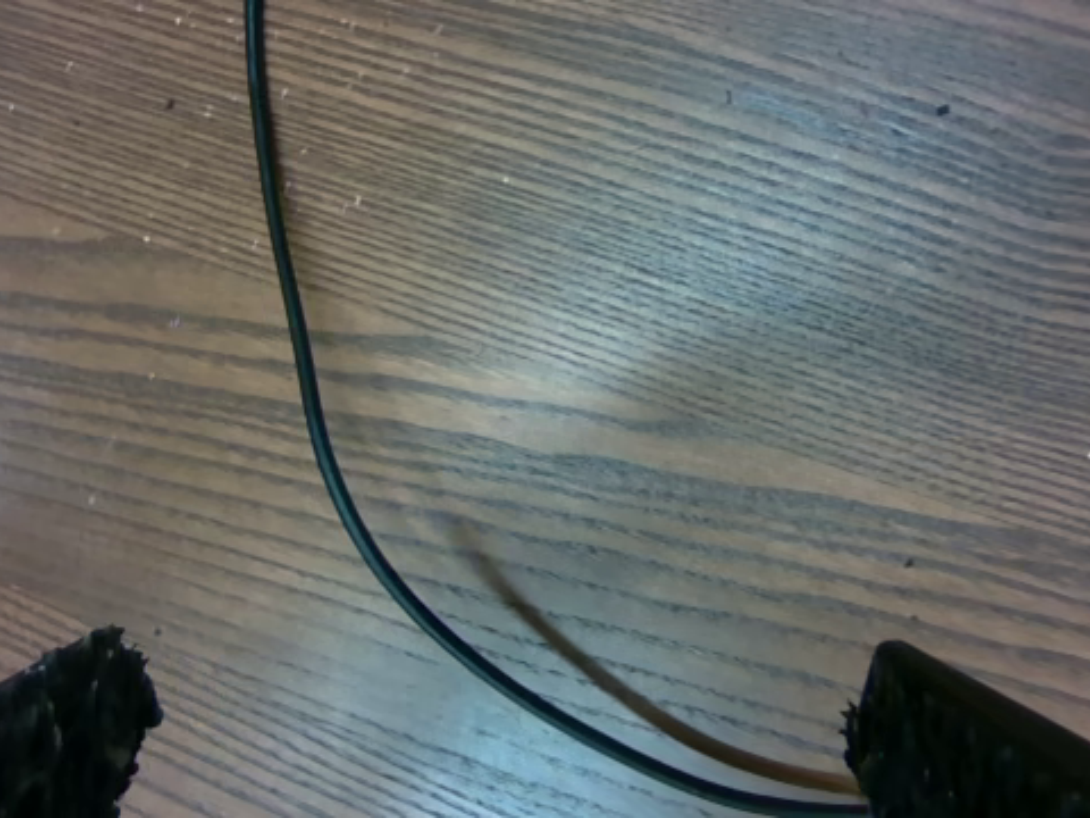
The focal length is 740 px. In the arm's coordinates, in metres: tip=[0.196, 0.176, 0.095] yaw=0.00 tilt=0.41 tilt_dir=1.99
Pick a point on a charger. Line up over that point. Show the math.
Charger: pixel (307, 389)
Going straight down, the gripper lands at: (580, 514)
Offset right in the picture: about -0.077 m
Offset up in the picture: about 0.034 m
Picture right, in the arm's axes = (cos(yaw), sin(yaw)) = (cos(0.00), sin(0.00)) = (1.000, 0.000)
Picture up, in the arm's axes = (-sin(yaw), cos(yaw)) = (0.000, 1.000)
Move = offset right * picture right + offset up * picture up = -0.077 * (1.000, 0.000) + 0.034 * (0.000, 1.000) = (-0.077, 0.034) m
Target = tip + move = (0.196, 0.176) + (-0.077, 0.034) = (0.119, 0.210) m
Length of the move = sqrt((-0.077)^2 + 0.034^2) = 0.084 m
Lined up before the move (within 0.02 m)? 0.084 >= 0.02, so no
